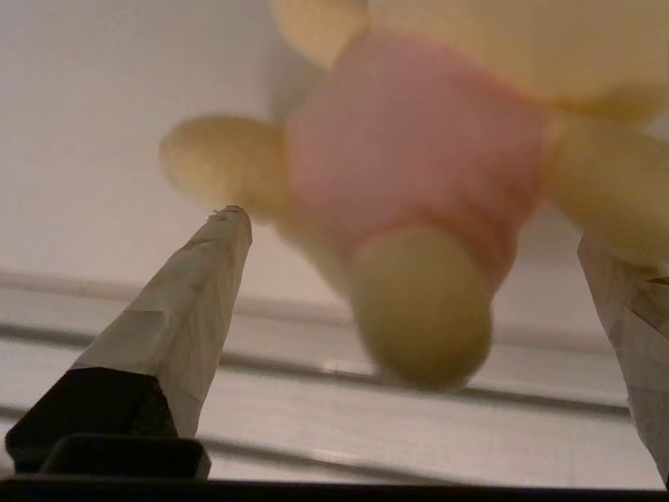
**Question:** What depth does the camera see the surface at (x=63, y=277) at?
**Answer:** Depth: 21.8 centimetres.

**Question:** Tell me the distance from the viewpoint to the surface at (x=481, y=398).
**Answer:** 18.0 centimetres, roughly.

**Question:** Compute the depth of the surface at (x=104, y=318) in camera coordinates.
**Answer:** Maybe 21.6 centimetres.

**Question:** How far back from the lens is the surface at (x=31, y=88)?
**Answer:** 21.4 centimetres or so.

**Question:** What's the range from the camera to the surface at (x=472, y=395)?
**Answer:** Close to 18.1 centimetres.

